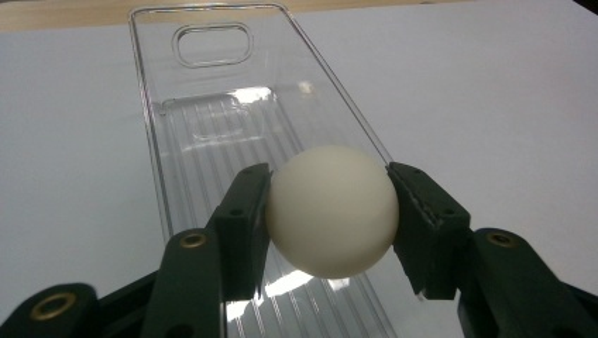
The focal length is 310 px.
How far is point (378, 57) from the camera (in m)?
0.327
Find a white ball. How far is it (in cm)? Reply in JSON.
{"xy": [333, 203], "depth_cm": 6.8}
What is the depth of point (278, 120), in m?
0.249
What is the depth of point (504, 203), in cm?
23.5
